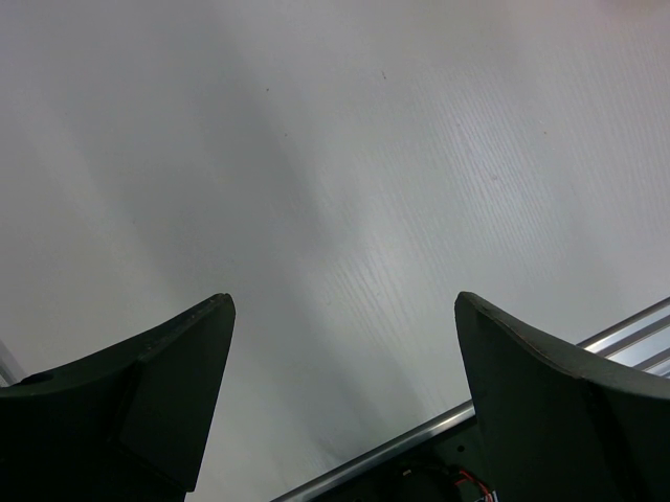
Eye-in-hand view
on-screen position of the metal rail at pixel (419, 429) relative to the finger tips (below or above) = Below.
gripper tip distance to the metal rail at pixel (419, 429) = 25.2 cm.
